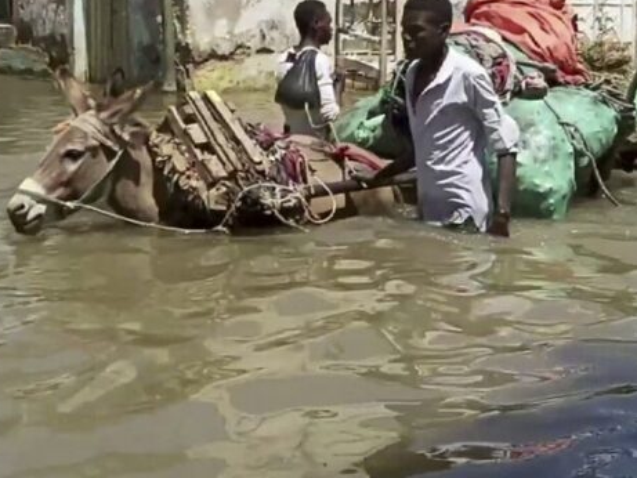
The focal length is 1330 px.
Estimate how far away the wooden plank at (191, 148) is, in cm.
632.0
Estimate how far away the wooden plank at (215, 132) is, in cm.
628.9
